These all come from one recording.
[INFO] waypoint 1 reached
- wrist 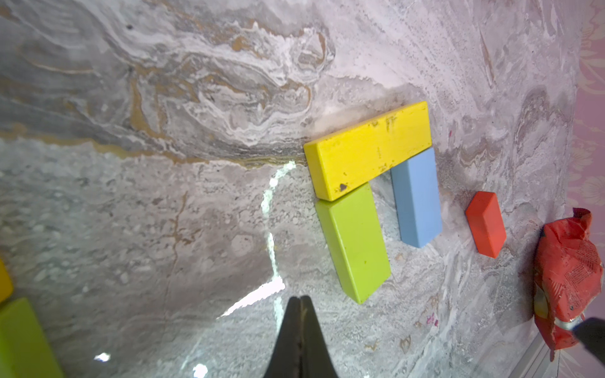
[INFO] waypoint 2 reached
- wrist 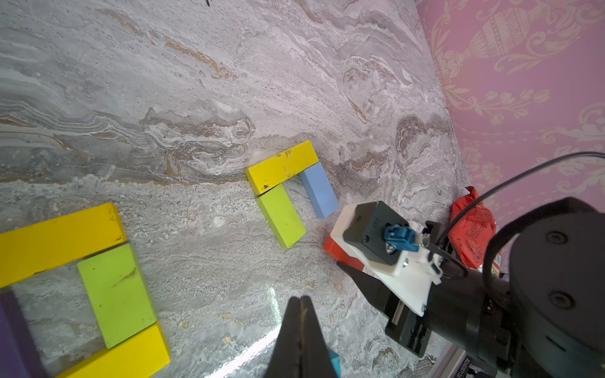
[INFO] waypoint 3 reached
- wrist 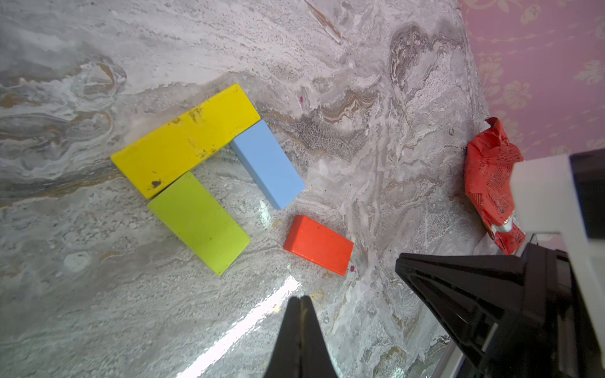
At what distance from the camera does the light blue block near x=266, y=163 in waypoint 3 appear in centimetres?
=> I'd estimate 15.9 cm.
